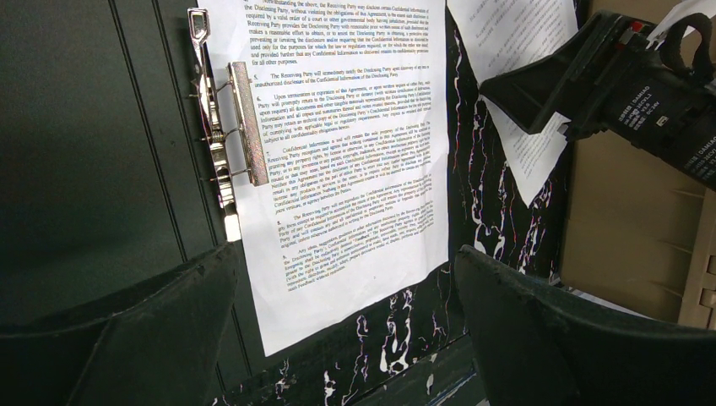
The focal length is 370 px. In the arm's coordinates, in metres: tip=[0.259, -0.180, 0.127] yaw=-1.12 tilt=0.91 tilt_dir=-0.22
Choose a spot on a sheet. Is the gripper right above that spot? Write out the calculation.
Sheet: at (344, 223)
Where the gripper would land: (241, 206)
Offset right in the image ≈ 0.081 m
Offset up in the image ≈ -0.025 m
Image right, in the arm's axes = (cos(yaw), sin(yaw)) = (cos(-1.12), sin(-1.12)) = (0.436, -0.900)
Image up, in the arm's axes = (-sin(yaw), cos(yaw)) = (0.900, 0.436)
Move = offset right * image right + offset up * image up = 0.081 * (0.436, -0.900) + (-0.025) * (0.900, 0.436) = (0.013, -0.084) m
Goal = tip + move = (0.259, -0.180) + (0.013, -0.084) = (0.272, -0.264) m
Length of the move = sqrt(0.013^2 + (-0.084)^2) = 0.085 m
Lined up (within 0.02 m)? 0.085 >= 0.02, so no
